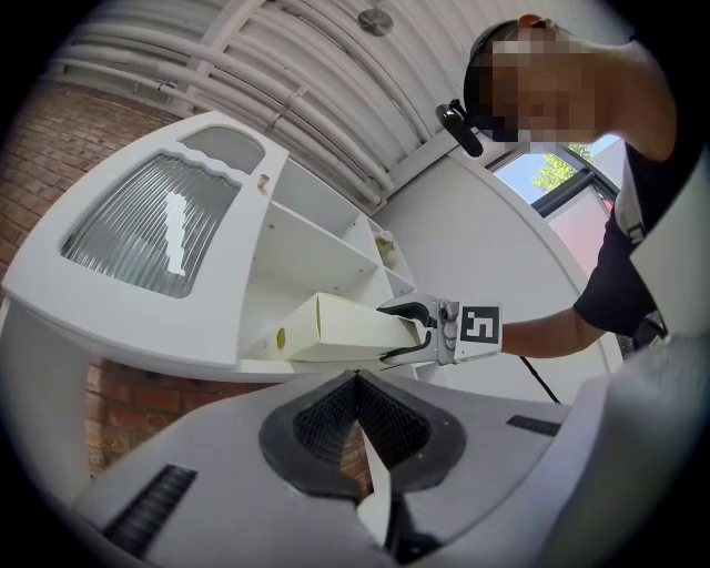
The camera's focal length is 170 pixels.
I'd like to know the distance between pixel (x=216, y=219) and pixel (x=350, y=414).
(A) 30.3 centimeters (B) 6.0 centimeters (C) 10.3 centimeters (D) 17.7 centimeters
(A)

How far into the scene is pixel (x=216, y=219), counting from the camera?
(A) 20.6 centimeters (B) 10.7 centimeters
(A)

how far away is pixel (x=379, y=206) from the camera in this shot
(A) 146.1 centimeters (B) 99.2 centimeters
(A)

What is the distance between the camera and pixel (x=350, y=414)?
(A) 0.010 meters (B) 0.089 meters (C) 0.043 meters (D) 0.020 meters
(B)

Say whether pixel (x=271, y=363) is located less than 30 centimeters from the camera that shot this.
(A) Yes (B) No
(A)

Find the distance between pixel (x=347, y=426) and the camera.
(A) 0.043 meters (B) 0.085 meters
(B)

